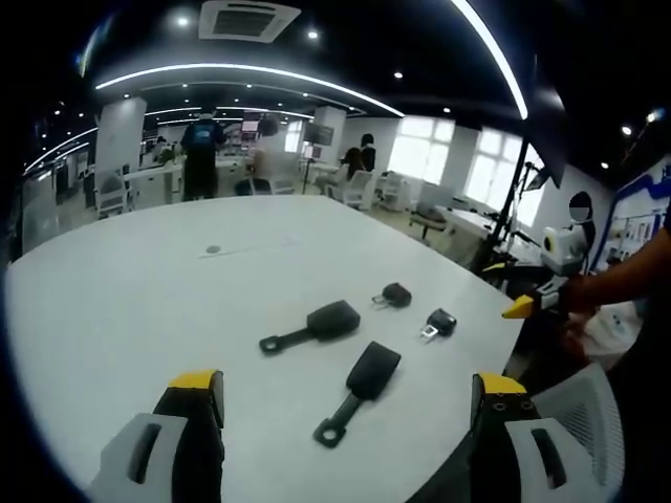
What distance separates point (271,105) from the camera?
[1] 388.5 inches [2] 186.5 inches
[2] 186.5 inches
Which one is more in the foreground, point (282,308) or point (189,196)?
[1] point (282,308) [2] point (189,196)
[1] point (282,308)
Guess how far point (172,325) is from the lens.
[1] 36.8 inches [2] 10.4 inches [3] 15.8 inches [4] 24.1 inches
[2] 10.4 inches
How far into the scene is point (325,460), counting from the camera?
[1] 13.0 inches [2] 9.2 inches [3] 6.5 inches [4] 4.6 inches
[3] 6.5 inches
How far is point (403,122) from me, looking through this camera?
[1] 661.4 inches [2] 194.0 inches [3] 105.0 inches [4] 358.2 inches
[2] 194.0 inches
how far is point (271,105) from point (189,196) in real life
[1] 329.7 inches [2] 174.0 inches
[2] 174.0 inches
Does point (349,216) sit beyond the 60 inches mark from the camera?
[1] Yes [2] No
[2] No
